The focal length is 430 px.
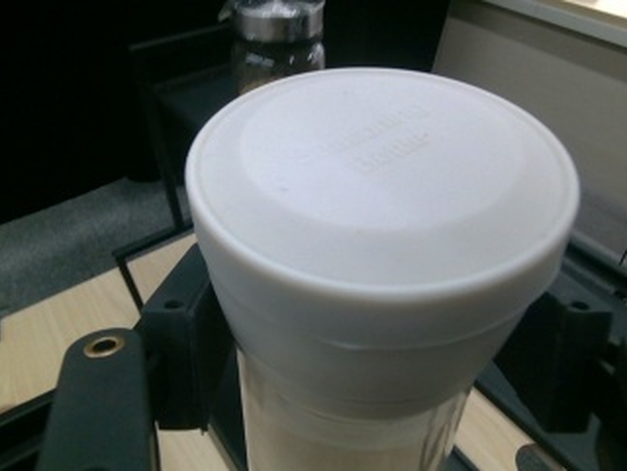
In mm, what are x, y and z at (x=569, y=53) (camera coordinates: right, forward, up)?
(931, 1532, 660)

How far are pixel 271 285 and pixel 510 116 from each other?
52 mm

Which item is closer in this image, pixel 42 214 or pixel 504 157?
pixel 504 157

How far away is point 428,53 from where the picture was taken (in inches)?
72.64

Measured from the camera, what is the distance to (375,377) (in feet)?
0.197

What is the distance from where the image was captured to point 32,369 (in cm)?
50.5

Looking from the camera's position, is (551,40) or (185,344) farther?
(551,40)

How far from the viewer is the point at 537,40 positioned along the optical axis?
159.0 cm

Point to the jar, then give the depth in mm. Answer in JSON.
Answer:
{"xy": [383, 256], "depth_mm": 54}

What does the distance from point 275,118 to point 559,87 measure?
189.0 centimetres

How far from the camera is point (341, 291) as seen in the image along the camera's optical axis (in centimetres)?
5.1

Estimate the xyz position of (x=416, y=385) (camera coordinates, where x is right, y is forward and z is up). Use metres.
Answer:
(0.015, 0.062, -0.022)

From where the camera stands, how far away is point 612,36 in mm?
1376

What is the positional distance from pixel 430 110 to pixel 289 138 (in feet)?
0.085

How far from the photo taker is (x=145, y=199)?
171.4cm

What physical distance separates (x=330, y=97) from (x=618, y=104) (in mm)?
1830

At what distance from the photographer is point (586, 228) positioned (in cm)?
176.7

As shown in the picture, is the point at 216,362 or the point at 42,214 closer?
the point at 216,362
